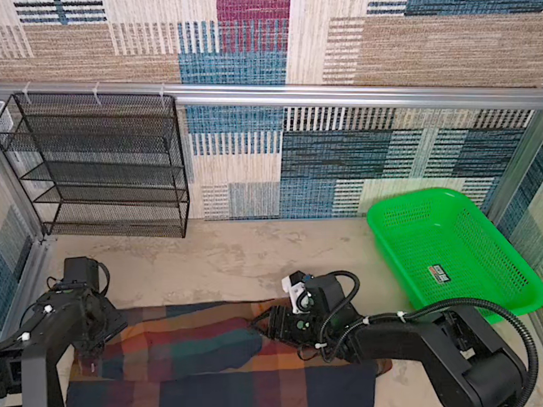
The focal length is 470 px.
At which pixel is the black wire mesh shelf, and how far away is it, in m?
(87, 164), 1.128 m
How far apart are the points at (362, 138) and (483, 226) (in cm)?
34.8
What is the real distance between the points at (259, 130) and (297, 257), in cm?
31.4
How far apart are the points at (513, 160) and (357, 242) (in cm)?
41.2
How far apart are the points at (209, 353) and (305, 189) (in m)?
0.496
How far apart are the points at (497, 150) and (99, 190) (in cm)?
97.2
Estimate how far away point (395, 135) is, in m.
1.097
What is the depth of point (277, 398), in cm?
92.2
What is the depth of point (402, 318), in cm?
66.9
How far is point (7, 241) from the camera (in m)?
1.129
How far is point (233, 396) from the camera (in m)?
0.924
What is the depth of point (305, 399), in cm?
91.8
